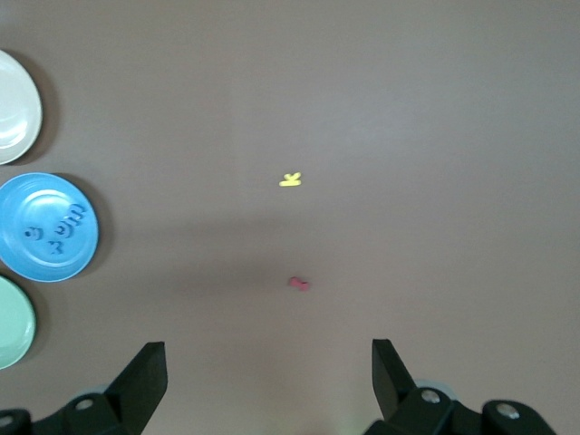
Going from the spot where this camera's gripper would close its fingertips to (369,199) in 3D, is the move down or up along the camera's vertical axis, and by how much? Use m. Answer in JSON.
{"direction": "up", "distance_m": 0.093}

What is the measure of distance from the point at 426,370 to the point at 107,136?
2.378 ft

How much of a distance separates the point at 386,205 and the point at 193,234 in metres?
0.348

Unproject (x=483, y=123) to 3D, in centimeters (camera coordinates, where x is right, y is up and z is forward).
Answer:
(32.2, 16.1, 58.6)

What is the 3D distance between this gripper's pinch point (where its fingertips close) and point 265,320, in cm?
51.1

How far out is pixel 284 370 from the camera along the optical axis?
26.44 inches

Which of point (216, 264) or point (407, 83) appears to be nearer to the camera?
point (407, 83)

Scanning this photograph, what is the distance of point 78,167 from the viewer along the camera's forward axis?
62.4 centimetres

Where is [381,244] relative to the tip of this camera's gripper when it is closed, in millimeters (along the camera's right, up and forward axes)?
(169, 15, 462)

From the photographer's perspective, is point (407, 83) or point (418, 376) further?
point (418, 376)

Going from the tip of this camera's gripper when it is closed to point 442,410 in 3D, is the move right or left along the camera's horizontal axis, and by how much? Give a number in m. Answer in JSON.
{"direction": "right", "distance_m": 0.053}

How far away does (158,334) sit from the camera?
669 mm

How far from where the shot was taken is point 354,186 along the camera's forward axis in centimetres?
61.2

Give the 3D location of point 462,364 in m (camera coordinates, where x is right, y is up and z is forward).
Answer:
(0.321, -0.275, 0.656)

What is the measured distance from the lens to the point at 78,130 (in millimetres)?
614

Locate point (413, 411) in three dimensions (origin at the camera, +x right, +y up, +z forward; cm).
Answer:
(3.4, -5.4, 9.7)

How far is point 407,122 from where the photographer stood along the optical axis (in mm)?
592

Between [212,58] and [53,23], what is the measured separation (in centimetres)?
27.7

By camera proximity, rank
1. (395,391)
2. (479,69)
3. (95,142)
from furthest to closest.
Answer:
1. (95,142)
2. (479,69)
3. (395,391)

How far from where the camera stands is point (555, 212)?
604 mm

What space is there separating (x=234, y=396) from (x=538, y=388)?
1.909 feet

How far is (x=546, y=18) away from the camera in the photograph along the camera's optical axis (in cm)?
55.7

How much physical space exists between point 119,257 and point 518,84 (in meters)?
0.760

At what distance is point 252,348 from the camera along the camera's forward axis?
0.667m

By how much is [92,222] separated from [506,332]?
78.2 cm

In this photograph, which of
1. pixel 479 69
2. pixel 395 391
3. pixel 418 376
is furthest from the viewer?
pixel 418 376

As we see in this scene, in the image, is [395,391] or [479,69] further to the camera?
[479,69]
